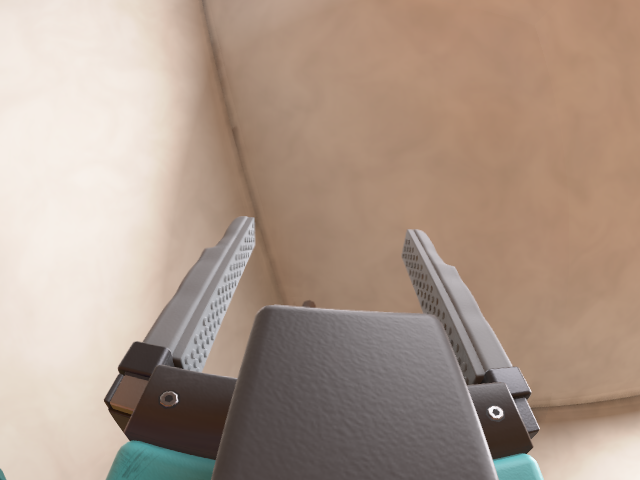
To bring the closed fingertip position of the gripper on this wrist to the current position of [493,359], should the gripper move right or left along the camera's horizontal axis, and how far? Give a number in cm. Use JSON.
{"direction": "right", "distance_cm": 4.6}

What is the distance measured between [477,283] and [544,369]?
3.809ft

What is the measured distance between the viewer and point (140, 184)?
1543 millimetres

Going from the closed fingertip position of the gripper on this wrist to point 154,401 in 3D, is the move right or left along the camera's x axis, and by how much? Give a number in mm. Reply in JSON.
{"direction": "left", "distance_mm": 38}

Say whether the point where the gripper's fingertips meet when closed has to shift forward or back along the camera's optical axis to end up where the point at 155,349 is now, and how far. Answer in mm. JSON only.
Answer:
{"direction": "back", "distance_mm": 96}

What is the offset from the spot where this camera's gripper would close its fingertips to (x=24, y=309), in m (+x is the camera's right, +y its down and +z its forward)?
(-1.260, 0.297, 0.742)

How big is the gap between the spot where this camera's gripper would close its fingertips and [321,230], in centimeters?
219.7

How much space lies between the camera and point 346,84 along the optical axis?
1832 mm

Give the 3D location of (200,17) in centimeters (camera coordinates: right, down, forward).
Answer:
(-90.4, -168.3, 187.4)

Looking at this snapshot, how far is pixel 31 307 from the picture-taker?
3.097ft

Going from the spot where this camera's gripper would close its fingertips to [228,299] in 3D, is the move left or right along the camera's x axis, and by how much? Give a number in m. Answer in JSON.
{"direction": "left", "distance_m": 0.041}

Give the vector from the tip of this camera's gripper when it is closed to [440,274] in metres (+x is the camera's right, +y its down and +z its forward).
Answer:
(0.044, 0.016, -0.045)

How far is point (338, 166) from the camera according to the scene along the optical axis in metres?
2.098

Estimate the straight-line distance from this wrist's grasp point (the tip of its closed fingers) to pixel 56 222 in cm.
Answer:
151.1

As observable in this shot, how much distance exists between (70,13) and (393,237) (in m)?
2.456

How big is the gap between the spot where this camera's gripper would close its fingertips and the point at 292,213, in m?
2.245

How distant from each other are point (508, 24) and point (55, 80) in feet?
7.901

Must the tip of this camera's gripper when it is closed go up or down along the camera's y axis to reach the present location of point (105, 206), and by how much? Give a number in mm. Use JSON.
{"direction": "up", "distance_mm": 167}

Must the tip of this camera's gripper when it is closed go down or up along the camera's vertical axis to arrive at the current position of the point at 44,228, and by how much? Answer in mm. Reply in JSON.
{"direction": "up", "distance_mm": 49}

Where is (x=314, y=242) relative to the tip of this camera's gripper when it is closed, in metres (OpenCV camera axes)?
(-0.047, 0.021, 2.265)
